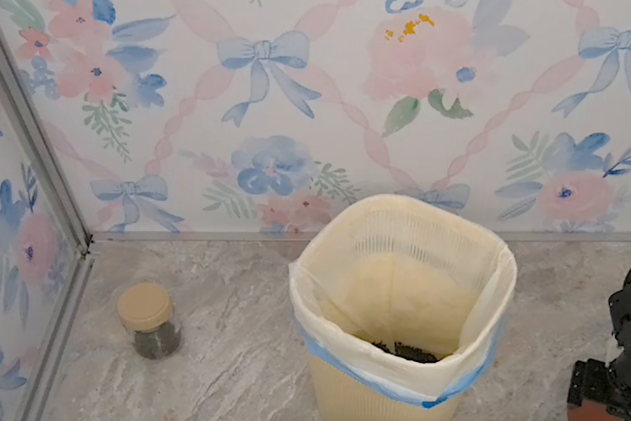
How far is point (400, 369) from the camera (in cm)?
70.3
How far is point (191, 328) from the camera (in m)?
1.099
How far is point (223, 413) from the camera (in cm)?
99.2
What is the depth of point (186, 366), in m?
1.054
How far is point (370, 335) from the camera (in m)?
1.036
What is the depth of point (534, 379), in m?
1.039
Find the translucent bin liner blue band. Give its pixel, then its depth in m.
(404, 306), 0.997 m
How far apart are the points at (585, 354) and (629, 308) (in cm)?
24.5
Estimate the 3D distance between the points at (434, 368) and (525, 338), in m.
0.448
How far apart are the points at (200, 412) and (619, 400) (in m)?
0.621
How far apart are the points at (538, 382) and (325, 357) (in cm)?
44.3
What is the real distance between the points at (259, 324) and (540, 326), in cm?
49.2
